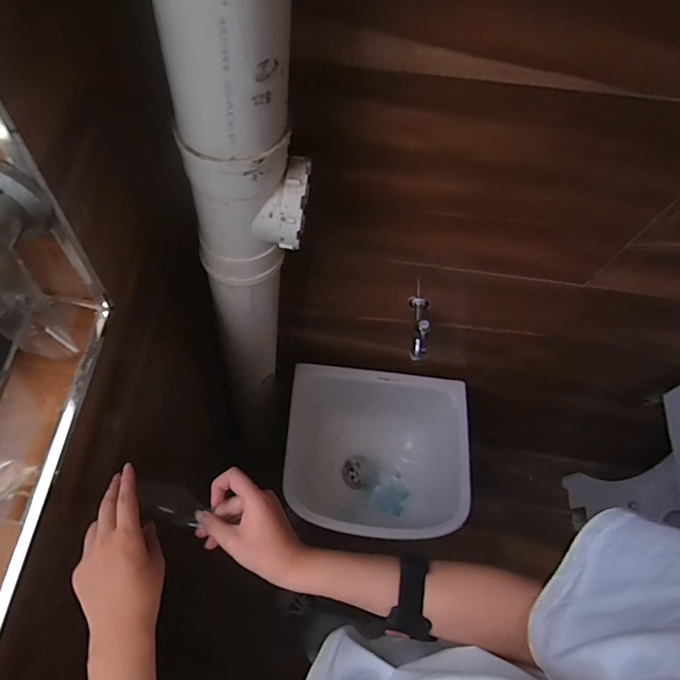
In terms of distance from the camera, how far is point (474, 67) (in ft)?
1.726

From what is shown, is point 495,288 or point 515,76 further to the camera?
point 495,288

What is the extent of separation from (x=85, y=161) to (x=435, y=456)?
97.6cm

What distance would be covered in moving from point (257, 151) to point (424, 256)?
1.478 feet

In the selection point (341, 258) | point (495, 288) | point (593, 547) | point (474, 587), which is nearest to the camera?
point (593, 547)

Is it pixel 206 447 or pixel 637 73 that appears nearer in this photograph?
pixel 637 73

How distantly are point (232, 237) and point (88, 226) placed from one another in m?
0.170

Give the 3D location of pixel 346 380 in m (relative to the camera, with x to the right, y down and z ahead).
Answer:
(0.006, 0.101, 1.108)

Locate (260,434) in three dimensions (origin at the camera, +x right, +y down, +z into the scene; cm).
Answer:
(-17.9, 20.9, 97.4)

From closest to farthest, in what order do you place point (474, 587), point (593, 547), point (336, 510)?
point (593, 547) → point (474, 587) → point (336, 510)

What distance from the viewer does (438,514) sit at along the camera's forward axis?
113.5 centimetres

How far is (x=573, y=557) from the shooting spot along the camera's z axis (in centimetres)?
38.3

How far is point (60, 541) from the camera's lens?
1.381ft

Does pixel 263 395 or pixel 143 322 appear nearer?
pixel 143 322

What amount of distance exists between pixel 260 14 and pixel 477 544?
1358 millimetres

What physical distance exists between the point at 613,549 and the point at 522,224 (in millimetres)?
527

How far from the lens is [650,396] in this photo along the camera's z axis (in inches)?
46.80

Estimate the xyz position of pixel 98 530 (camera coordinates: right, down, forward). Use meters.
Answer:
(-0.223, 0.175, 0.381)

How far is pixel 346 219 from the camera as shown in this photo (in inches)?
28.97

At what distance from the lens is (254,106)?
1.350 feet

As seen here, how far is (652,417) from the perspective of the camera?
4.067 feet

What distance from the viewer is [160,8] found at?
0.352 metres

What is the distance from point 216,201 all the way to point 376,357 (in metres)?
0.647
